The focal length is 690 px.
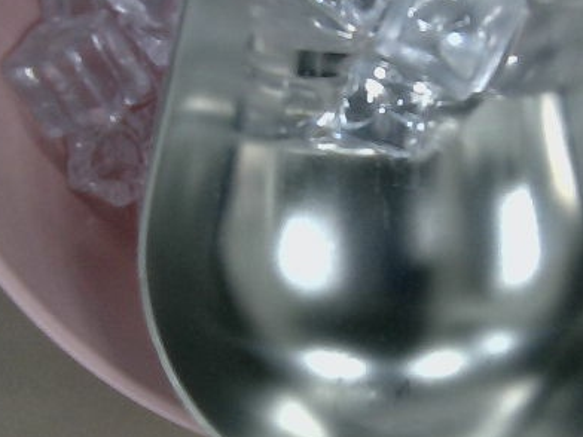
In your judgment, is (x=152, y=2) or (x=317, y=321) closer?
(x=317, y=321)

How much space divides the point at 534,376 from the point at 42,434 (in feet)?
0.567

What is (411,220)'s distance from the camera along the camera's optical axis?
5.74 inches

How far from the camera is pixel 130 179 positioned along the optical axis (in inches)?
7.07

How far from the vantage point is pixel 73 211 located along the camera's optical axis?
0.565 feet

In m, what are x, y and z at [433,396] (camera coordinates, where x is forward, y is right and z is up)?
(0.131, 0.028, -0.035)

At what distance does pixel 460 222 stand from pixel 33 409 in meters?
0.164

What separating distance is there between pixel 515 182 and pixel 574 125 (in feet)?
0.062

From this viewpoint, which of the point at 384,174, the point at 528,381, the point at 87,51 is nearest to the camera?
the point at 528,381

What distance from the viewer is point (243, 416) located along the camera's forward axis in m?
0.128

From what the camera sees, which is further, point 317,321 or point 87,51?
point 87,51

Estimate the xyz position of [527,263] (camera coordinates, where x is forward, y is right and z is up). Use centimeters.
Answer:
(13.8, 4.8, -0.9)

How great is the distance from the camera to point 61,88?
6.75 inches

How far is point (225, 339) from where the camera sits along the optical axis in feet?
0.445

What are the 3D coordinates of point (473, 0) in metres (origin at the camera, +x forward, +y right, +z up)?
(0.154, 0.041, 0.049)

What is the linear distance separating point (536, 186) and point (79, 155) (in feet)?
0.360

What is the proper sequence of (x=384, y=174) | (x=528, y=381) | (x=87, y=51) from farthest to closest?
(x=87, y=51) > (x=384, y=174) > (x=528, y=381)

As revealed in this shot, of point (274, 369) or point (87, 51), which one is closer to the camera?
point (274, 369)

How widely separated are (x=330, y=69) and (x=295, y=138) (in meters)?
0.019

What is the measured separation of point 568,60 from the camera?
153 millimetres

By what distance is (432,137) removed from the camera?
15.2cm

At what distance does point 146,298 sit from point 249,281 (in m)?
0.021

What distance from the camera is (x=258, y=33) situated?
15.9 cm
